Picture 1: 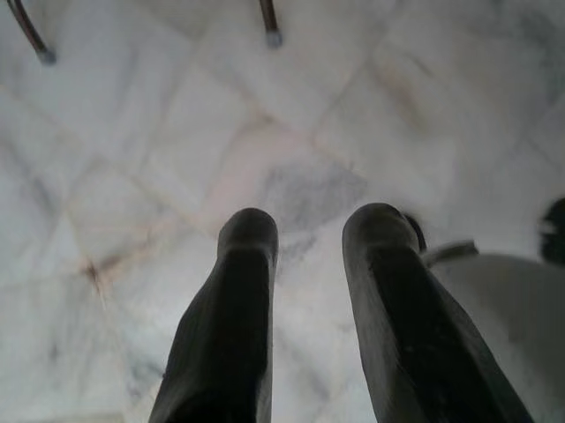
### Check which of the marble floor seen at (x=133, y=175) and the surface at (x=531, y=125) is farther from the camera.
the marble floor seen at (x=133, y=175)

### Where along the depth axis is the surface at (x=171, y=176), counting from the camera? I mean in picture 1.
63.8 cm

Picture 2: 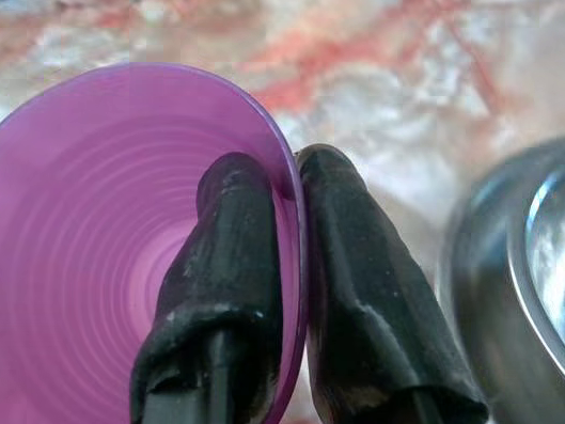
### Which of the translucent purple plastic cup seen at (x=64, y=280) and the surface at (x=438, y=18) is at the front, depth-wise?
the translucent purple plastic cup seen at (x=64, y=280)

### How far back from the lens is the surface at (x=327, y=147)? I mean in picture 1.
58.7 cm

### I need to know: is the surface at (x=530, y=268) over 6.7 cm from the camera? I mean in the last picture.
yep

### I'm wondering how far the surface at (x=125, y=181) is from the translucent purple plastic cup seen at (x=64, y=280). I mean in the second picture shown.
3.6 cm

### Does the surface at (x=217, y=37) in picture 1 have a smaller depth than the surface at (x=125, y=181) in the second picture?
nope

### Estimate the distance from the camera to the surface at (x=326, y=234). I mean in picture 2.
6.7 cm

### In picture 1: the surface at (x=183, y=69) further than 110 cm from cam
nope

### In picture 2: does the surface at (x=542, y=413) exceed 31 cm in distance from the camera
nope

